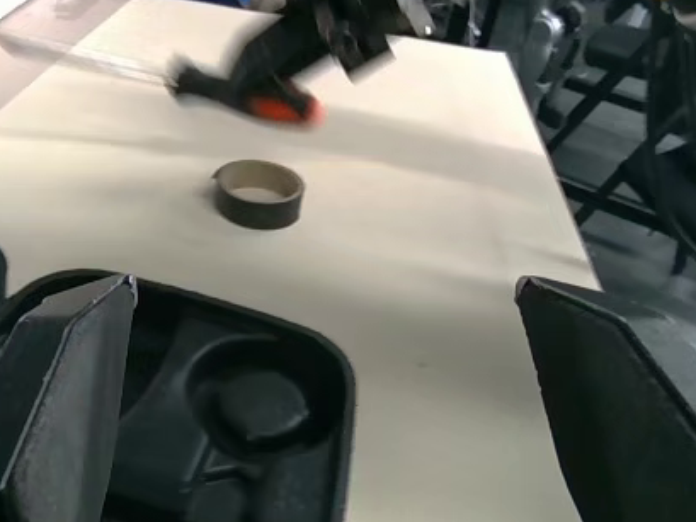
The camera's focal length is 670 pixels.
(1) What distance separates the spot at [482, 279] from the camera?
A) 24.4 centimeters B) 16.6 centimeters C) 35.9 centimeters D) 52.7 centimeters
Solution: C) 35.9 centimeters
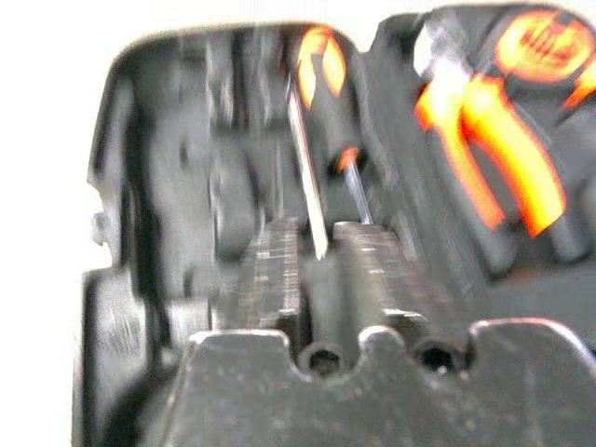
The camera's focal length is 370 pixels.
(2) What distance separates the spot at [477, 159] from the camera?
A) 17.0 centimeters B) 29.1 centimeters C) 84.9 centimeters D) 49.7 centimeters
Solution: A) 17.0 centimeters
